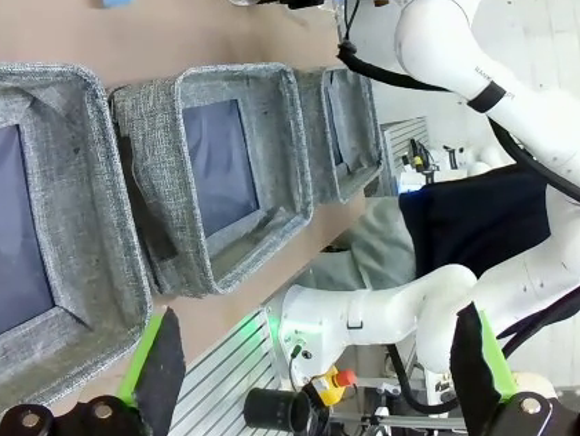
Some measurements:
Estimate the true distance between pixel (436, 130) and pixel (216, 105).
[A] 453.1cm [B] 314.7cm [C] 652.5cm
B
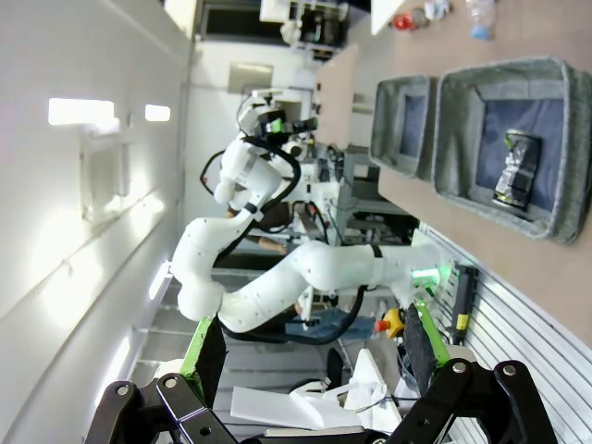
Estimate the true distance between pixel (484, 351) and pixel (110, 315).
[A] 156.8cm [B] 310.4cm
B
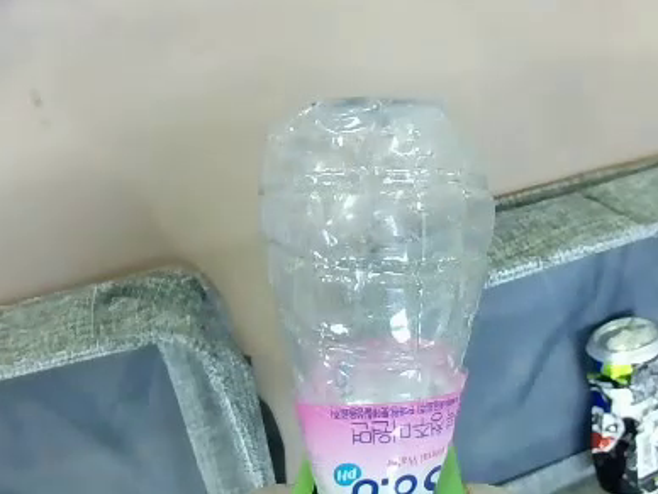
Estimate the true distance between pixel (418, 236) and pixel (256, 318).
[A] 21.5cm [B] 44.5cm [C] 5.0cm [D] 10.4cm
A
